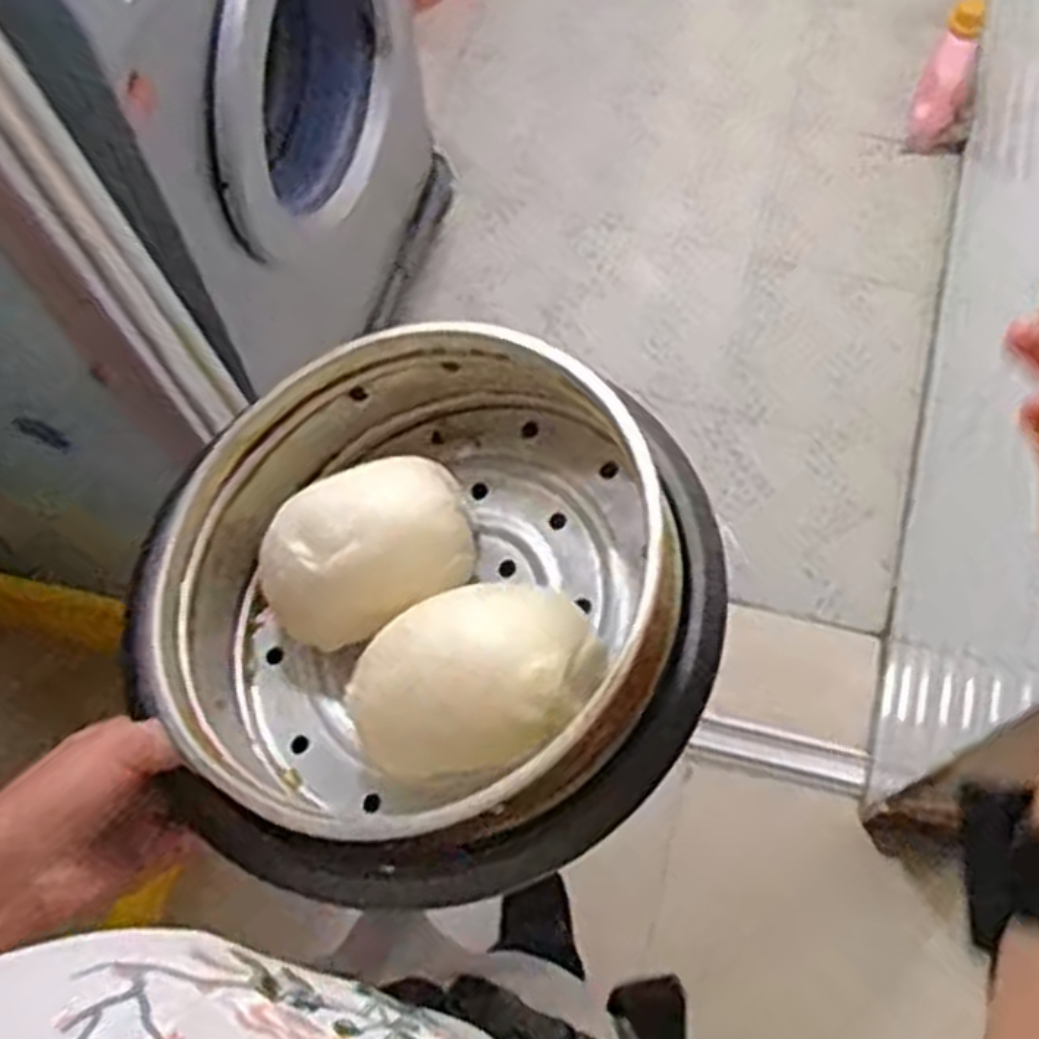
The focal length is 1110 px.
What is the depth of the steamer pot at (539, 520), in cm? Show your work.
Opposite edges: (124, 625), (725, 622)
True size ≈ 27.4 cm
Size in the image = √((725 - 124)² + (625 - 622)²) = 601 px
Depth = focal length · true size / size in the image = 1110 · 27.4 / 601 = 50.6 cm
